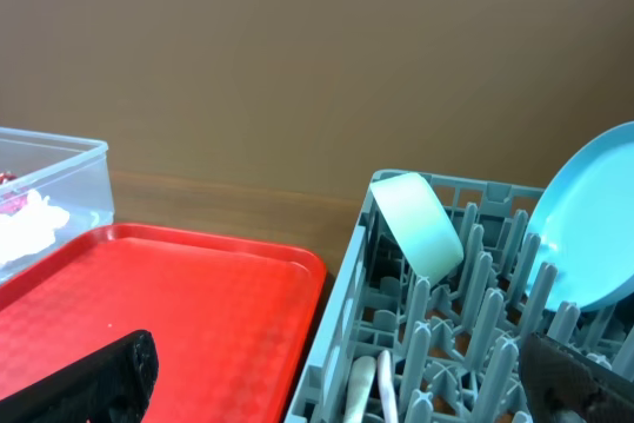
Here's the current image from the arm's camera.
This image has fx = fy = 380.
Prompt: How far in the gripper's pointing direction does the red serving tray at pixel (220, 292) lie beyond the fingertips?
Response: The red serving tray at pixel (220, 292): 0.250 m.

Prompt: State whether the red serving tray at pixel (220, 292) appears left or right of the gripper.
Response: Left!

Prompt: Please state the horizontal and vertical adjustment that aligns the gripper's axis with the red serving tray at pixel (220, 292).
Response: It's 0.124 m to the left and 0.170 m down.

